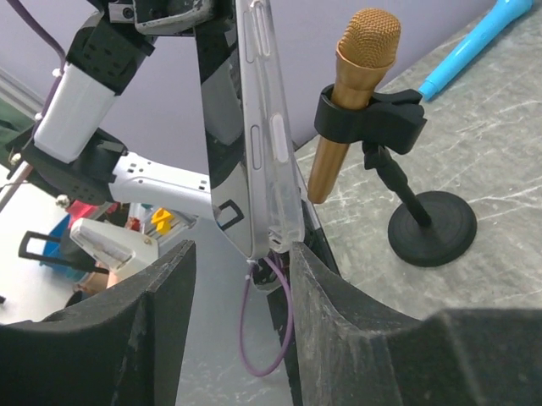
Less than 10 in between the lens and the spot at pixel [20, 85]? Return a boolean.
false
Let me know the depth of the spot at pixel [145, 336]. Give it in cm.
8.0 cm
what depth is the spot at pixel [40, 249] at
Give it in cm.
167.3 cm
